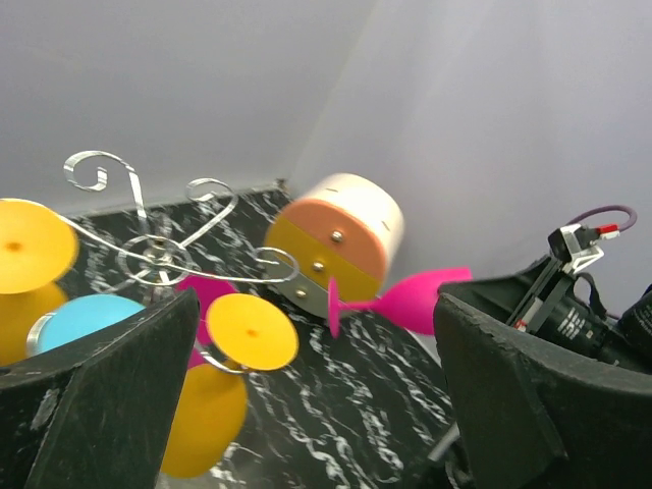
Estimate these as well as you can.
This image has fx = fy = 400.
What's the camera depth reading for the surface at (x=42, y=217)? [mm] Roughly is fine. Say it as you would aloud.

two hundred eighty-six millimetres

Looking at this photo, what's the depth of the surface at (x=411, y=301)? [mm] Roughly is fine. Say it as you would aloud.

four hundred fifty-nine millimetres

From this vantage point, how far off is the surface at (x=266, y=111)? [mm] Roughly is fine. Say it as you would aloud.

nine hundred nineteen millimetres

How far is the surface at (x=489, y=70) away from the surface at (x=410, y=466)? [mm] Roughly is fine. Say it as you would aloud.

seven hundred six millimetres

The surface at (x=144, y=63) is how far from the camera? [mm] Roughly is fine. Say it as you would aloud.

six hundred sixty-six millimetres

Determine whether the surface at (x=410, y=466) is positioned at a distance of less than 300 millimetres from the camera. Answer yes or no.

no

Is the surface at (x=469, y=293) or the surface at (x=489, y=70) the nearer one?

the surface at (x=469, y=293)

